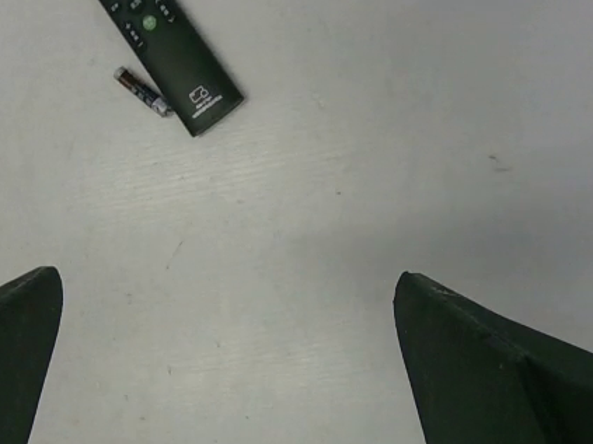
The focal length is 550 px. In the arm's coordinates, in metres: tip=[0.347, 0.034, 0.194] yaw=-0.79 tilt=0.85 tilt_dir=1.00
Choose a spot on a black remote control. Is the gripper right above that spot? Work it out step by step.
Black remote control: at (198, 87)
Going straight down, the gripper lands at: (307, 229)
Offset right in the image ≈ -0.064 m
Offset up in the image ≈ 0.085 m
Image right, in the arm's axes = (cos(yaw), sin(yaw)) = (cos(-0.79), sin(-0.79)) = (0.704, -0.710)
Image up, in the arm's axes = (-sin(yaw), cos(yaw)) = (0.710, 0.704)
Move = offset right · image right + offset up · image up = -0.064 · (0.704, -0.710) + 0.085 · (0.710, 0.704) = (0.015, 0.105) m
Goal = tip + move = (0.347, 0.034) + (0.015, 0.105) = (0.362, 0.139) m
Length of the move = √(0.015² + 0.105²) = 0.106 m
Lined up (within 0.02 m)? 0.106 ≥ 0.02, so no
